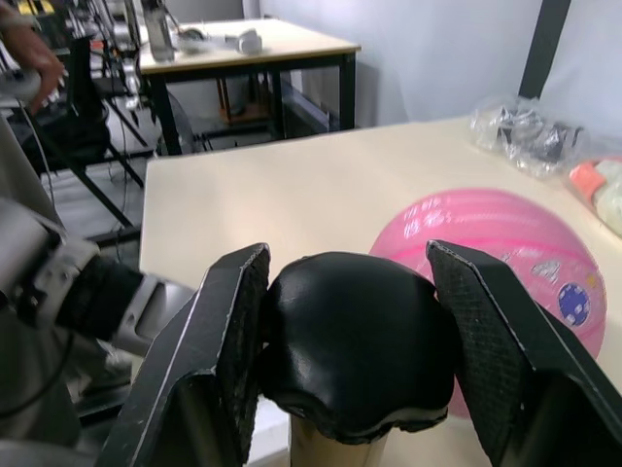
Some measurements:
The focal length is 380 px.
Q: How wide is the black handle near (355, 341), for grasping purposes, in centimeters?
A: 3.9 cm
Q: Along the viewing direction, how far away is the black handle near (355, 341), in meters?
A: 0.072 m
